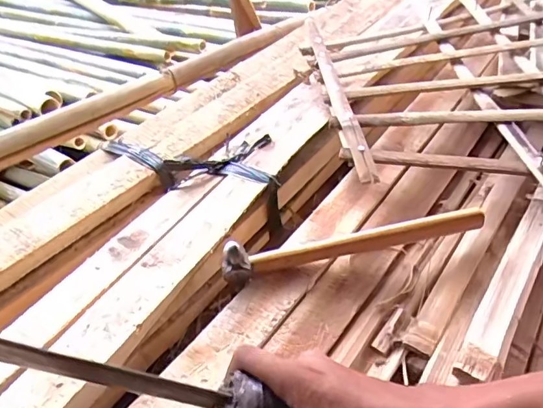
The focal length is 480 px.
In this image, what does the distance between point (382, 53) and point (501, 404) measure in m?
0.529

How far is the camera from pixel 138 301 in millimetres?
428

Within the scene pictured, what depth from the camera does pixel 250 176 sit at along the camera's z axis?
54.6 cm

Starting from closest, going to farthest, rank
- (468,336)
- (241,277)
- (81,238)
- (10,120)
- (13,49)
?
(468,336) < (241,277) < (81,238) < (10,120) < (13,49)

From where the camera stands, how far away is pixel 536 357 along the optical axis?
0.441 meters

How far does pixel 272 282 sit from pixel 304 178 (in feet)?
0.580

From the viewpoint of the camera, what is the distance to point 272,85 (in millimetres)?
716

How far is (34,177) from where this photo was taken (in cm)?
159.6

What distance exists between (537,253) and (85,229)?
477 millimetres

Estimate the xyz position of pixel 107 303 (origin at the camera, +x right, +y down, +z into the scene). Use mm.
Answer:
(-147, 89, 425)

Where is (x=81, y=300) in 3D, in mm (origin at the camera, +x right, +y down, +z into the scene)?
(-175, 89, 437)

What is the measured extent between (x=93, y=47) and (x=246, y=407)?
201.7 centimetres

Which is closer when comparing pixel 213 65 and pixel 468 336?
pixel 468 336

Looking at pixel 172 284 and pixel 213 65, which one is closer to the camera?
pixel 172 284

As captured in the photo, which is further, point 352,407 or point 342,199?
point 342,199

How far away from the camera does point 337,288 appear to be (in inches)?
18.61

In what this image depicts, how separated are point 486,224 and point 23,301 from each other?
0.481 m

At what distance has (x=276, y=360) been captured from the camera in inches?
11.72

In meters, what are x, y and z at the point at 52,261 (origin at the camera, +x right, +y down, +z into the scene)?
(-0.231, 0.061, 0.501)

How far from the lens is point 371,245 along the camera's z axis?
479 mm

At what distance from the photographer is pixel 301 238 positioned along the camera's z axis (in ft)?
1.655

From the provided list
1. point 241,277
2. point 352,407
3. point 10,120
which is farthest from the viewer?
point 10,120

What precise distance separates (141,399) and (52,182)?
29.0cm
